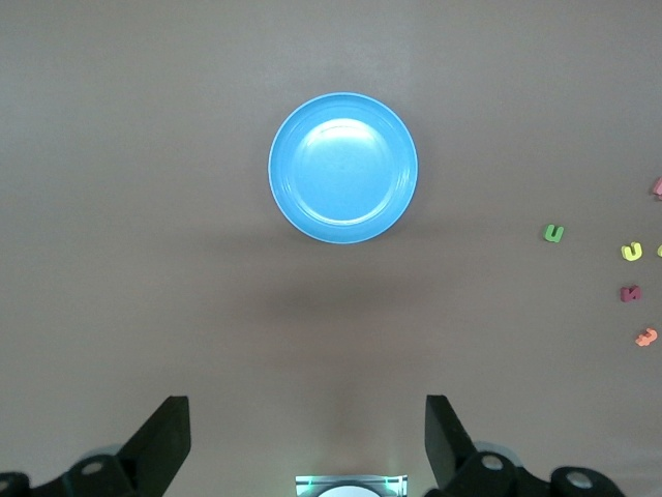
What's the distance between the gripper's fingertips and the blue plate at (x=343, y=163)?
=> around 16.6 in
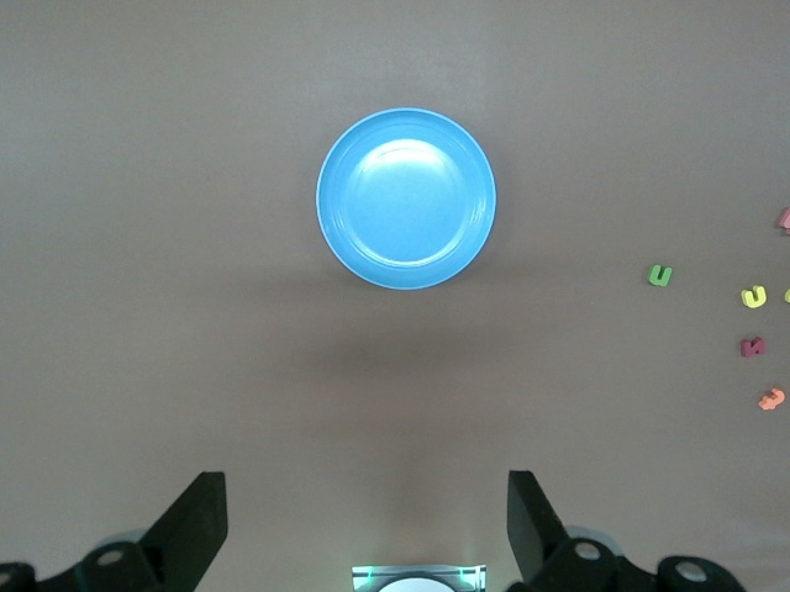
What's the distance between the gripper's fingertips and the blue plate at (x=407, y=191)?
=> around 16.4 in
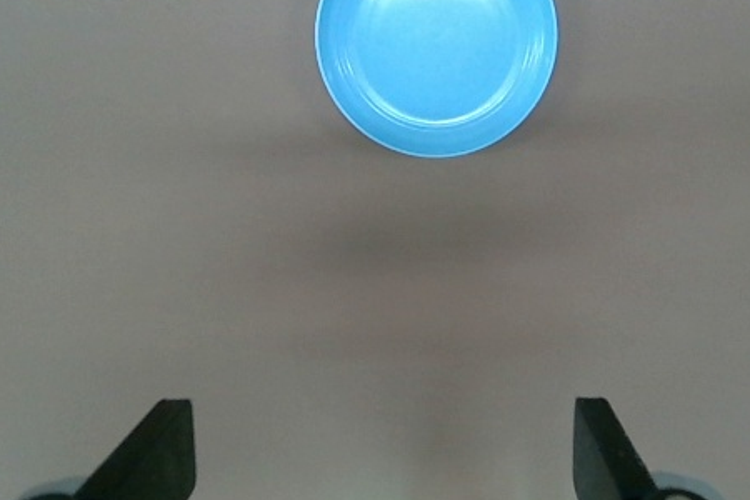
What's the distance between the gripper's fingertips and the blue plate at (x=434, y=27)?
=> around 16.4 in
